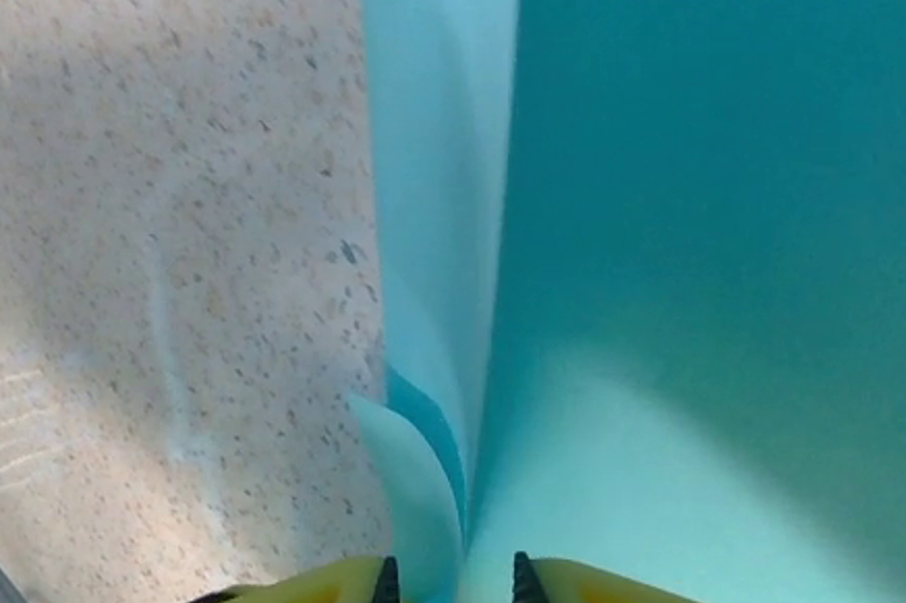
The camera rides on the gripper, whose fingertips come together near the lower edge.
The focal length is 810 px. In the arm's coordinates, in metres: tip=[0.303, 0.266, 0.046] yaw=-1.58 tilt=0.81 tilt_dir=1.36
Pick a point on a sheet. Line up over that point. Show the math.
Sheet: pixel (753, 204)
Spot straight below the gripper: (646, 472)
Gap right in the image: about 0.013 m
Gap up in the image: about 0.041 m
Image right, in the arm's axes = (cos(yaw), sin(yaw)) = (cos(-1.58), sin(-1.58)) = (-0.009, -1.000)
Image up, in the arm's axes = (-sin(yaw), cos(yaw)) = (1.000, -0.009)
Move = gap right * image right + gap up * image up = 0.013 * (-0.009, -1.000) + 0.041 * (1.000, -0.009) = (0.041, -0.013) m
New position = tip + move = (0.303, 0.266) + (0.041, -0.013) = (0.344, 0.253) m
Distance to move = sqrt(0.041^2 + (-0.013)^2) = 0.043 m
Lined up before moving (within 0.02 m)? 0.043 >= 0.02, so no
